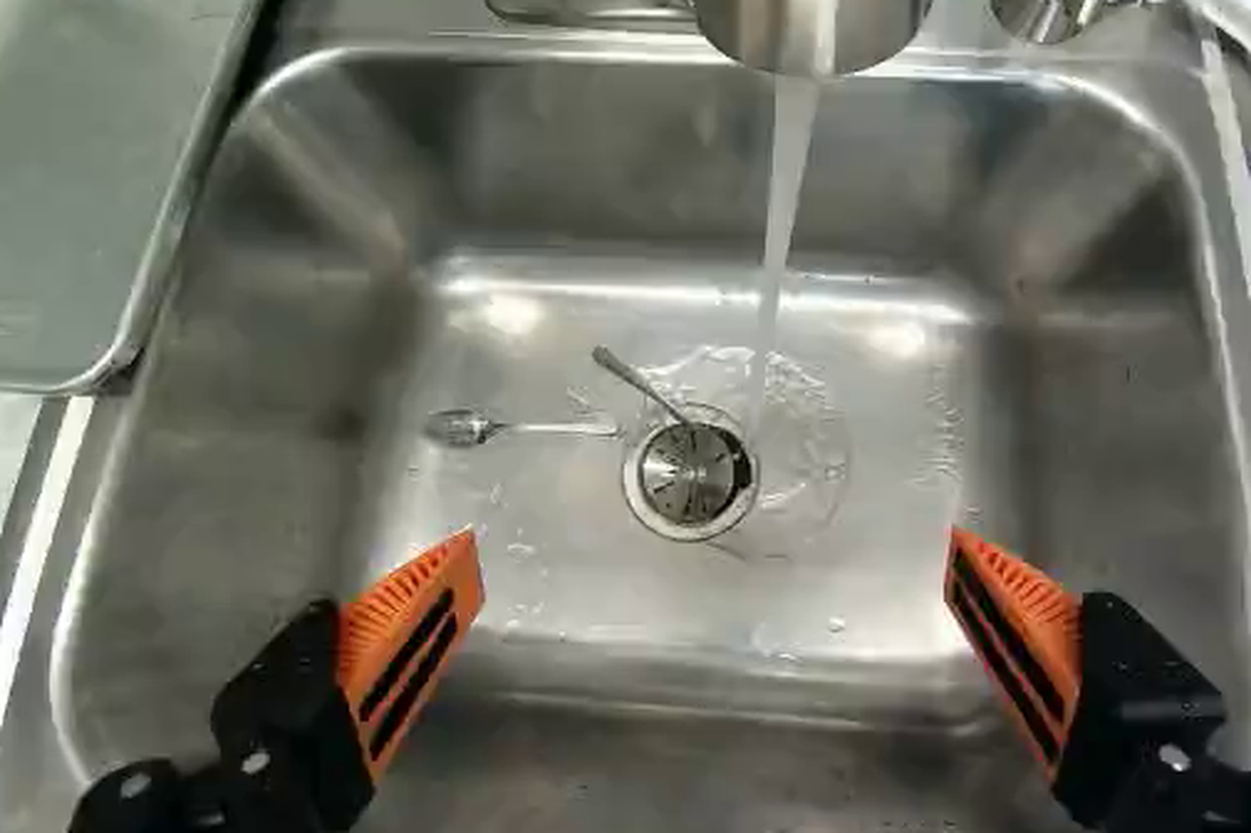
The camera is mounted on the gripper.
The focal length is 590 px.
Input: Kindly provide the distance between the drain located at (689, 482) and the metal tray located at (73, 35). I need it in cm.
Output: 49.3
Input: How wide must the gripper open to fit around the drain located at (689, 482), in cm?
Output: 10.8
